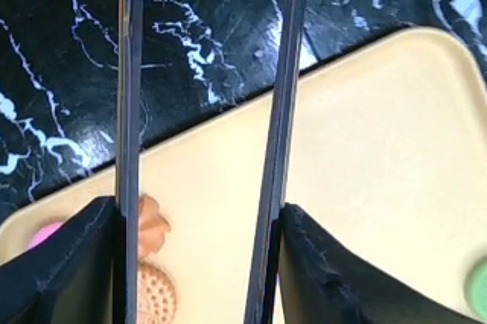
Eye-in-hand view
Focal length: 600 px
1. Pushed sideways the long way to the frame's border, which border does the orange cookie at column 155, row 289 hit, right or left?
right
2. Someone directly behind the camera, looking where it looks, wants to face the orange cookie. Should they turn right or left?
left
